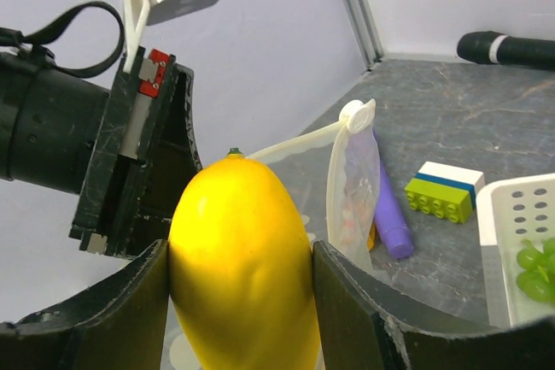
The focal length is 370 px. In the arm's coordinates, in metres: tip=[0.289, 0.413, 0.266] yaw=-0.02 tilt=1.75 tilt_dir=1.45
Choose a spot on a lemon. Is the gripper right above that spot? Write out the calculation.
Lemon: at (240, 249)
Where the gripper would land: (243, 247)
Offset right in the image: about 0.006 m
Offset up in the image: about -0.016 m
Image right, in the arm's axes = (cos(yaw), sin(yaw)) = (cos(-0.02), sin(-0.02)) = (1.000, -0.020)
Image up, in the arm's axes = (-sin(yaw), cos(yaw)) = (0.020, 1.000)
Move = offset right * image right + offset up * image up = 0.006 * (1.000, -0.020) + (-0.016) * (0.020, 1.000) = (0.006, -0.016) m
New position = tip + move = (0.289, 0.413) + (0.006, -0.016) = (0.295, 0.397) m
Length of the move = sqrt(0.006^2 + (-0.016)^2) = 0.017 m
Lined up (within 0.02 m)? 0.017 < 0.02, so yes
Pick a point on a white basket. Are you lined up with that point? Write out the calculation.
White basket: at (540, 207)
Where the gripper would land: (243, 247)
Offset right in the image: about 0.177 m
Offset up in the image: about 0.131 m
Image right, in the arm's axes = (cos(yaw), sin(yaw)) = (cos(-0.02), sin(-0.02)) = (1.000, -0.020)
Image up, in the arm's axes = (-sin(yaw), cos(yaw)) = (0.020, 1.000)
Move = offset right * image right + offset up * image up = 0.177 * (1.000, -0.020) + 0.131 * (0.020, 1.000) = (0.180, 0.127) m
New position = tip + move = (0.289, 0.413) + (0.180, 0.127) = (0.469, 0.540) m
Length of the move = sqrt(0.180^2 + 0.127^2) = 0.220 m
Lined up (within 0.02 m)? 0.220 >= 0.02, so no
